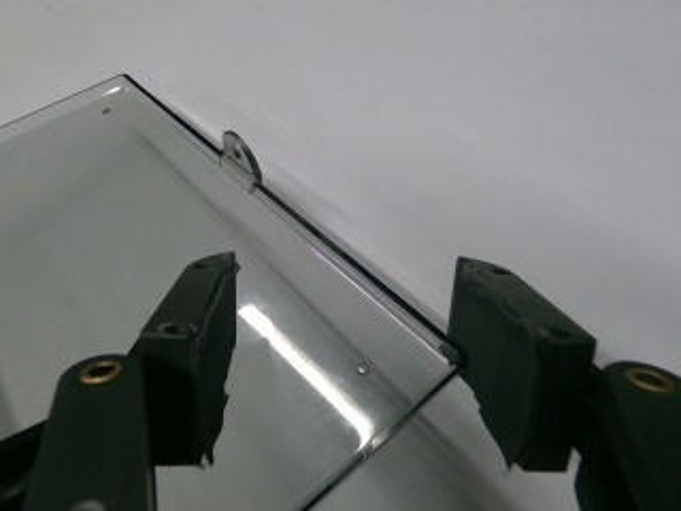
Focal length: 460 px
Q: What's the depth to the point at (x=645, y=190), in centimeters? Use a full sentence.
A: The point at (x=645, y=190) has a depth from the camera of 14.8cm.
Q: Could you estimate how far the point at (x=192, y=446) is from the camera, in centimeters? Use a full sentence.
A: In this image, the depth of the point at (x=192, y=446) is roughly 7.0cm.
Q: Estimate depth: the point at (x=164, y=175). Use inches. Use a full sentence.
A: The distance from the camera to the point at (x=164, y=175) is 7.0in.
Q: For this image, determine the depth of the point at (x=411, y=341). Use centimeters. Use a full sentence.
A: From where the picture was taken, the point at (x=411, y=341) is about 11.5cm away.
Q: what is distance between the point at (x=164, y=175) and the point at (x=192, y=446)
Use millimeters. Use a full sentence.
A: Between the point at (x=164, y=175) and the point at (x=192, y=446), the distance is 132mm.
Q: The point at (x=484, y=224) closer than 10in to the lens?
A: Yep.
